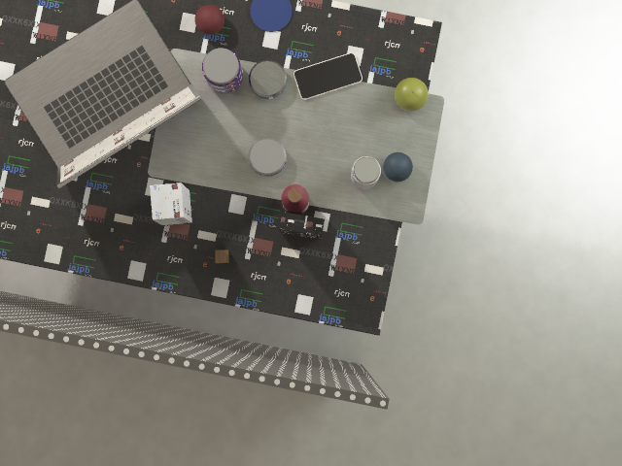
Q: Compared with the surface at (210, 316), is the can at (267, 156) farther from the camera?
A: No.
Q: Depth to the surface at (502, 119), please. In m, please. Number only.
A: 4.08
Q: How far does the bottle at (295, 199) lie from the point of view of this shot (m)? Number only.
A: 2.96
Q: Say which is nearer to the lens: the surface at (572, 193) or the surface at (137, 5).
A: surface at (137, 5)
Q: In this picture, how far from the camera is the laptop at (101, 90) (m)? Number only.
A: 3.19
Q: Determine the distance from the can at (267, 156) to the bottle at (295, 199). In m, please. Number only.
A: 0.23
